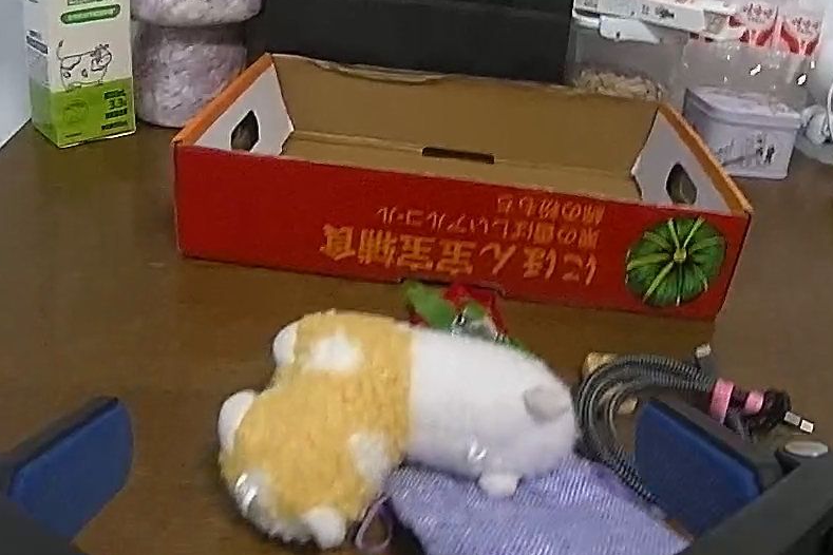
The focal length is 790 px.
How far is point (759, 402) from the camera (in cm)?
33.3
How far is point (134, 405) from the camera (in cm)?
33.5
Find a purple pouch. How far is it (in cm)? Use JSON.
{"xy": [549, 551], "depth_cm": 23.9}
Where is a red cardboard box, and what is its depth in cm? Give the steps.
Position in the image: (544, 194)
Edge pixels: (174, 149), (750, 218)
Apparent size = √((750 − 174)² + (218 − 149)²) = 580 px
True size ≈ 32.6 cm
Distance from the camera = focal length × true size ÷ apparent size = 790 × 32.6 ÷ 580 = 44.4 cm
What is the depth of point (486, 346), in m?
0.305
